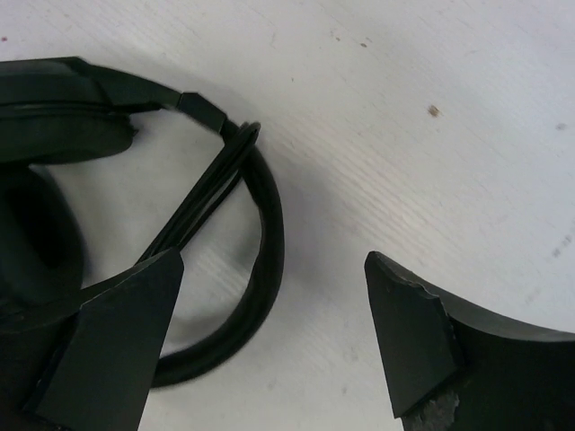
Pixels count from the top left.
> From the camera, how far is the headband at <261, 261>, in inches? Roughly is fine.
8 inches
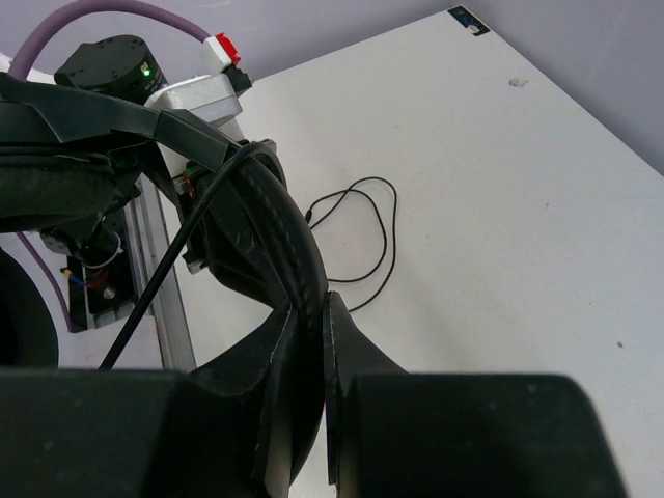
> From the camera, how far is the padded headband at <273, 213>, in inches? Roughly is fine.
5 inches
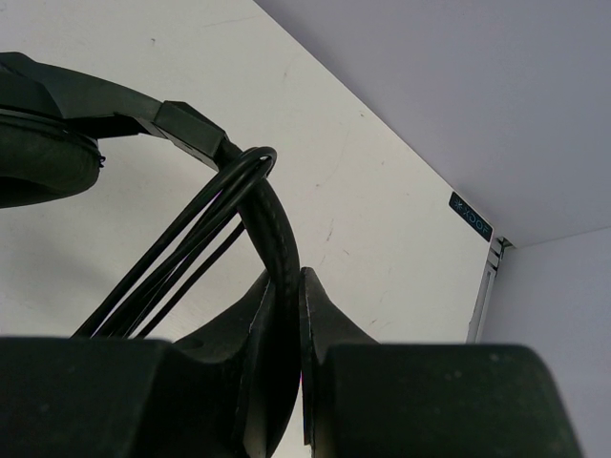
> From the camera, how far is the headband at <278, 230>, in inches? Roughly is fine.
5 inches
